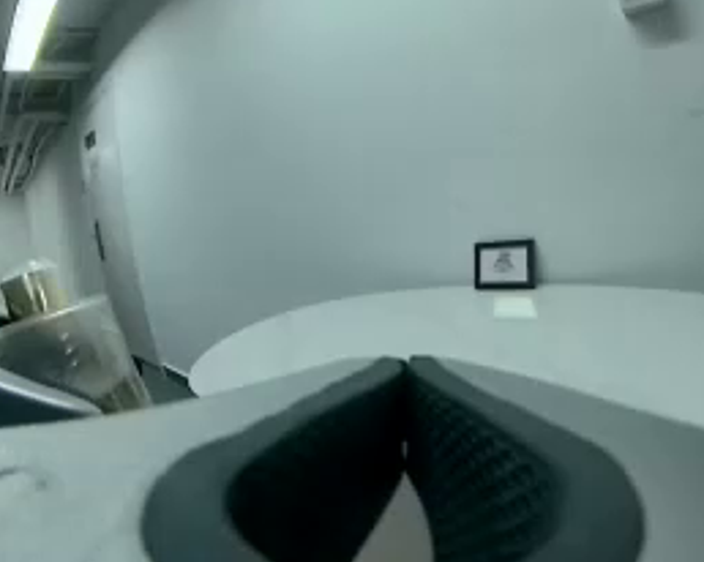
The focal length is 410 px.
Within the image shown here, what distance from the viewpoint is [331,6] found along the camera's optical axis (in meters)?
1.046

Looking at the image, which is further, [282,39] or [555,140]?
[282,39]

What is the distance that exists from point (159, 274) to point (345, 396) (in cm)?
255.2

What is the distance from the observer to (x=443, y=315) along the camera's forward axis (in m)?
0.899

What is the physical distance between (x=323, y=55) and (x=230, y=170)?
2.205 feet

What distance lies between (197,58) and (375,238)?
118.8 cm

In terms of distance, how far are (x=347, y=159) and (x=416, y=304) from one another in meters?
0.478

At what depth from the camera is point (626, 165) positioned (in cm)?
69.7

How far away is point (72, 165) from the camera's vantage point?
11.264ft

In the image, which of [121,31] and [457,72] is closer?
[457,72]

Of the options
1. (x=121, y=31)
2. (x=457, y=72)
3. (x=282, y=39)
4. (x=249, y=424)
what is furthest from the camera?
(x=121, y=31)

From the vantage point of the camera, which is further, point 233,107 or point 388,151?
point 233,107

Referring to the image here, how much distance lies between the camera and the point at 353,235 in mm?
1260

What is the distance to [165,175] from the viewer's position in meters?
2.048

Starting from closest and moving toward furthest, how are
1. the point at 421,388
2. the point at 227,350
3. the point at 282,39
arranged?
the point at 421,388 < the point at 227,350 < the point at 282,39

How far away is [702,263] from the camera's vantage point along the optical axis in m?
0.660

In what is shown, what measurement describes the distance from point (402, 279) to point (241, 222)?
78.6 centimetres

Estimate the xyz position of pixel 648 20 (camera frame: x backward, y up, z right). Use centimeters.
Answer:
(-56.0, 47.6, 57.8)

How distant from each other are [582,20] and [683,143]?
33.1cm

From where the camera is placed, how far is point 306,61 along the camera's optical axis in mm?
1174

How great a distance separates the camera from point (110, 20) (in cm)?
225.6

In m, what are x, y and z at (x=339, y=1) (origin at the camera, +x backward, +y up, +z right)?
(-1.024, 0.810, -0.058)

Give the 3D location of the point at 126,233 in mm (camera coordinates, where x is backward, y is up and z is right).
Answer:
(-2652, 254, -1508)
